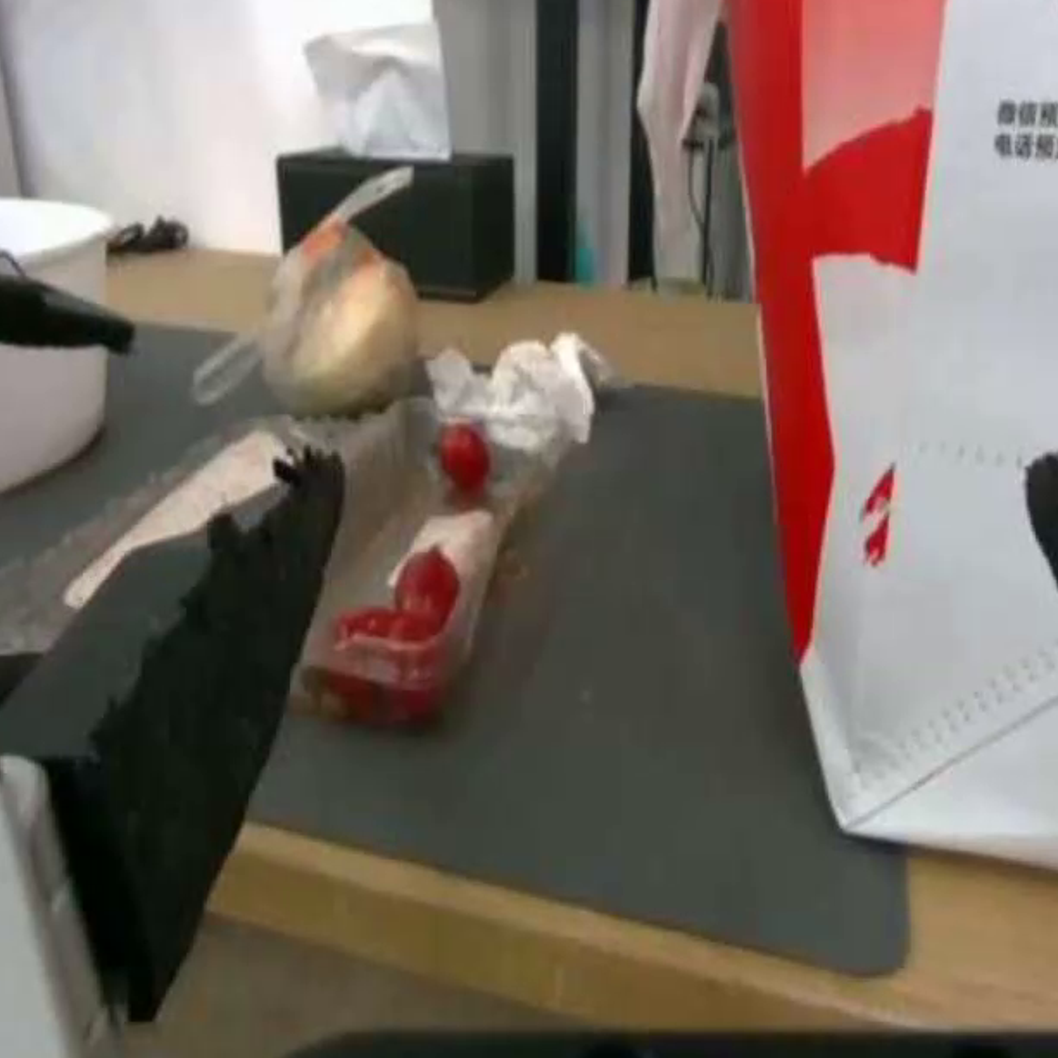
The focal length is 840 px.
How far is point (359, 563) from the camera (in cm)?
38.4
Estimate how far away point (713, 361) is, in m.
0.68
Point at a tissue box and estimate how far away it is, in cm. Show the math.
Position in the image: (446, 226)
Opposite edges: (279, 220), (512, 229)
Apparent span = √((512 - 279)² + (229 - 220)²) = 233 px
Physical span ≈ 22.7 cm
Depth = focal length × physical span / apparent span = 840 × 22.7 / 233 = 81.8 cm
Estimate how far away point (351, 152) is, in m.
0.86
